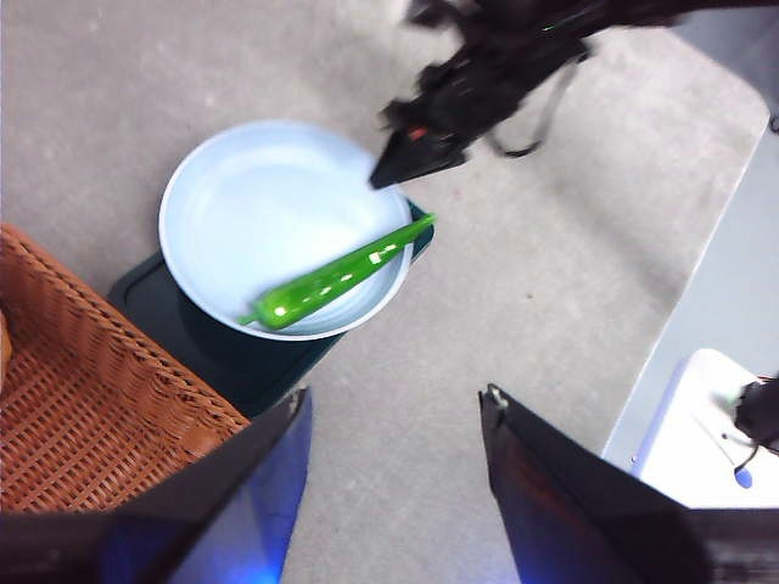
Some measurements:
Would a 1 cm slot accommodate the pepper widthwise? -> No.
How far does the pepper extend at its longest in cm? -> 17.5 cm.
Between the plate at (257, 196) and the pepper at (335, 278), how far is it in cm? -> 11.9 cm.
